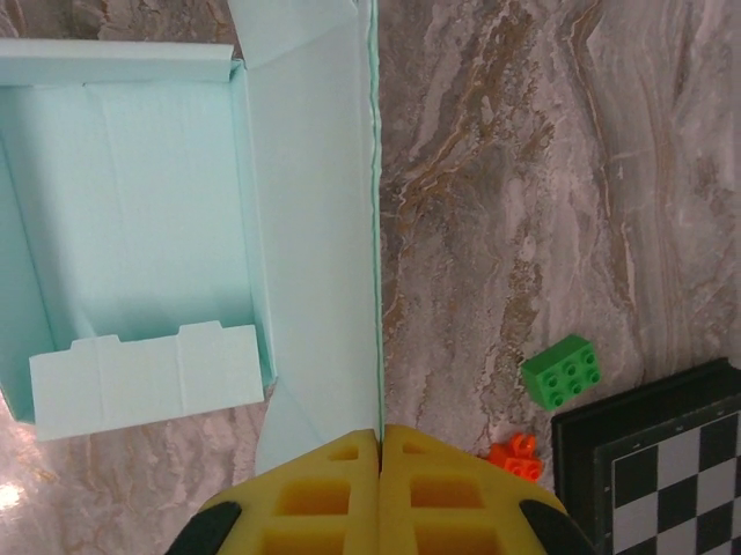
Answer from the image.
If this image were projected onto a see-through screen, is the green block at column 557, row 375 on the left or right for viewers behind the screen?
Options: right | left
left
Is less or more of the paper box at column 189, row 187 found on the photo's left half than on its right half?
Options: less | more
more
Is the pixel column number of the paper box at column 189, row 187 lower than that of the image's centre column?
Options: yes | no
yes
